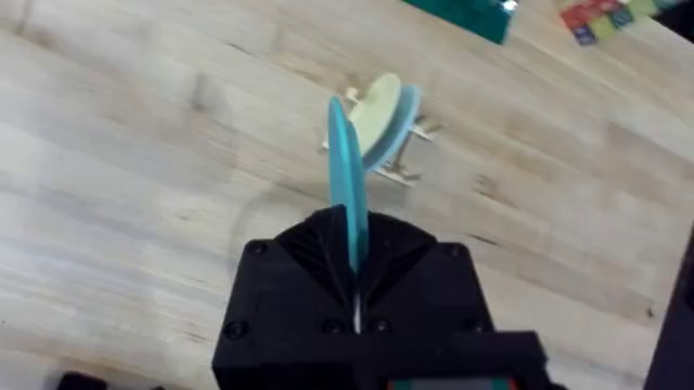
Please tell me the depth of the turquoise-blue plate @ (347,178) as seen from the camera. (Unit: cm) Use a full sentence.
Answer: The estimated depth of the turquoise-blue plate @ (347,178) from the camera is 17.7 centimeters.
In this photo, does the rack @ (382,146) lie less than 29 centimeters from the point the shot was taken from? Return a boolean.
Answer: false
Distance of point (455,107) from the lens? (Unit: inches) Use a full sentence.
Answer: Point (455,107) lies at roughly 21.2 inches from the camera.
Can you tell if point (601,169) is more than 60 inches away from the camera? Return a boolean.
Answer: false
